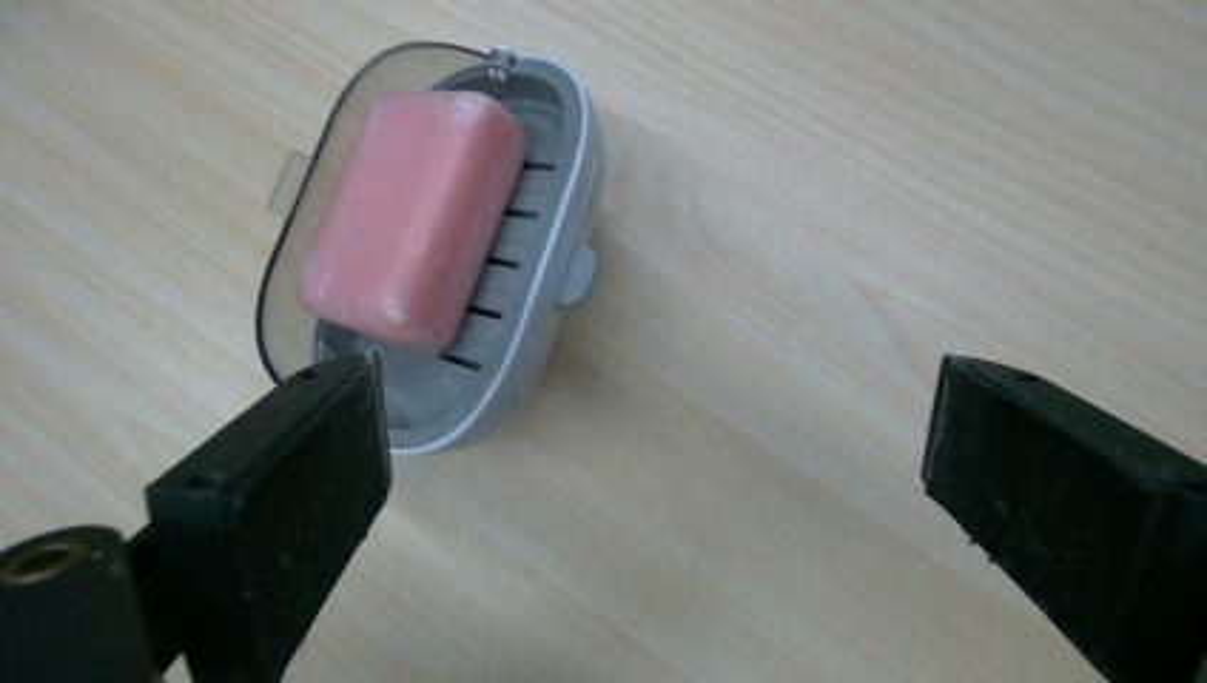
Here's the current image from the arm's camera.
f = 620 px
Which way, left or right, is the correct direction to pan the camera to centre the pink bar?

left

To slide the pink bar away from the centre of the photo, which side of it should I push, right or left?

right

